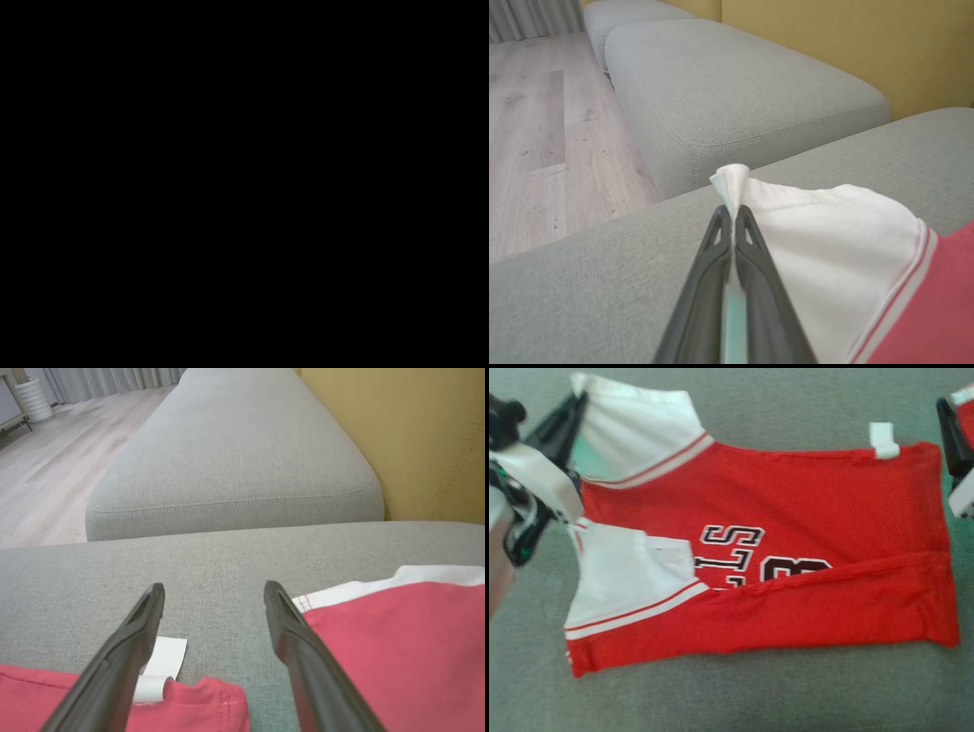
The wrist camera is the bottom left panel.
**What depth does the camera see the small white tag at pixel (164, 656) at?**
Roughly 17.3 cm from the viewpoint.

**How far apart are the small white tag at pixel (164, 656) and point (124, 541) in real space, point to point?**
That's roughly 20.1 cm.

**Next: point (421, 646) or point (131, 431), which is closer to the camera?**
Should be point (421, 646).

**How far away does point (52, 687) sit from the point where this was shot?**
Somewhere near 14.6 cm.

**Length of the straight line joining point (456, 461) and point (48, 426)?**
Roughly 309.3 cm in a straight line.

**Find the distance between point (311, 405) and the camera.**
Depth: 68.7 cm.

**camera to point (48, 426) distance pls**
226.9 cm.

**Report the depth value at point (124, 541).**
It's roughly 32.1 cm from the lens.

